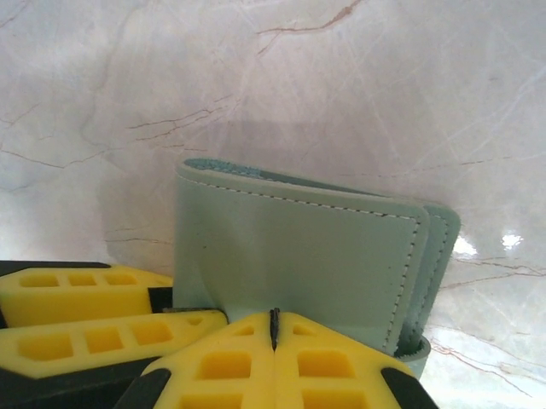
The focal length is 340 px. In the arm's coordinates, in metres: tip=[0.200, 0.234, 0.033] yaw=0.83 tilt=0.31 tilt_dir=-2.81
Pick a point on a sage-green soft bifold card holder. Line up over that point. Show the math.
Sage-green soft bifold card holder: pixel (350, 259)
Going straight down, the gripper lands at: (293, 285)
Offset right in the image: about 0.019 m
Offset up in the image: about 0.021 m
Image right, in the arm's axes = (cos(yaw), sin(yaw)) = (cos(0.83), sin(0.83)) = (0.675, 0.738)
Image up, in the arm's axes = (-sin(yaw), cos(yaw)) = (-0.738, 0.675)
Move = offset right * image right + offset up * image up = 0.019 * (0.675, 0.738) + 0.021 * (-0.738, 0.675) = (-0.003, 0.028) m
Target = tip + move = (0.200, 0.234) + (-0.003, 0.028) = (0.197, 0.262) m
Length of the move = sqrt((-0.003)^2 + 0.028^2) = 0.028 m
Lined up to begin with (within 0.02 m)? 0.028 >= 0.02, so no
